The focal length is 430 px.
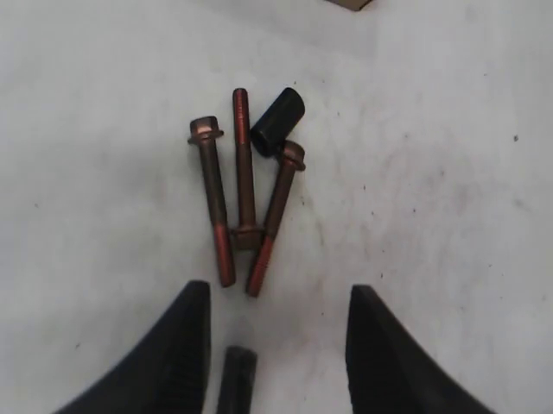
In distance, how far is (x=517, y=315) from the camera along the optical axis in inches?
11.09

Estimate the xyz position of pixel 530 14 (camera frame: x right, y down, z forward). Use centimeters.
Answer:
(18.4, -12.7, 31.1)

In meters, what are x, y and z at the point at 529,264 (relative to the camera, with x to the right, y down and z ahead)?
(0.168, 0.051, 0.287)

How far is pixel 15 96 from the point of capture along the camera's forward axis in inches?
7.26

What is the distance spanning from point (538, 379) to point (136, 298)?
26.6cm

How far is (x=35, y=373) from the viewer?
7.03 inches

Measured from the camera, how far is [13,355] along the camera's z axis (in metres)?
0.177

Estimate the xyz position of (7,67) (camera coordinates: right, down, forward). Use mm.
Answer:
(-116, -52, 185)

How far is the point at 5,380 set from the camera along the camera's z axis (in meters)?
0.176

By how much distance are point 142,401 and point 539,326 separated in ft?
0.952

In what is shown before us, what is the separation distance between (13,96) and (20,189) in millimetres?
40

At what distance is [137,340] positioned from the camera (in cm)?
8.8

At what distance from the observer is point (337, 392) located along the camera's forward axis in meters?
0.228

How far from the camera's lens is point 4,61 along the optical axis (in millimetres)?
186

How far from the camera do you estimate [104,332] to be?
18.8cm
